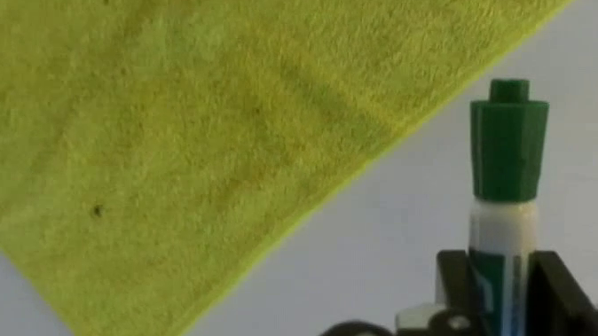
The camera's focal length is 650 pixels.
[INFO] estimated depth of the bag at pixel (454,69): no bag in this image
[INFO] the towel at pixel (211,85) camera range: 35.4 cm
